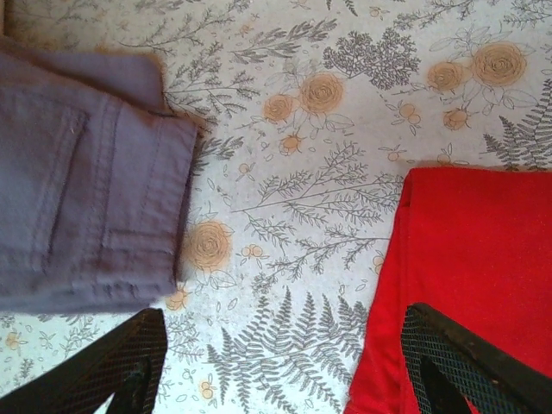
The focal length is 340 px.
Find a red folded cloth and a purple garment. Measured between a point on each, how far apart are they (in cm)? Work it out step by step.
Red folded cloth: pixel (483, 250), depth ≈ 23.2 cm
Purple garment: pixel (86, 207), depth ≈ 26.5 cm
Difference in the image plane ≈ 29.7 cm
Depth difference = 26.5 - 23.2 = 3.3 cm
Distance = sqrt(difference in the image plane^2 + depth difference^2) = sqrt(29.7^2 + 3.3^2) = 29.9 cm
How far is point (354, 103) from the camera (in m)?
0.296
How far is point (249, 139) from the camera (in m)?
0.314
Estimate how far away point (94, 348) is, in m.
0.068
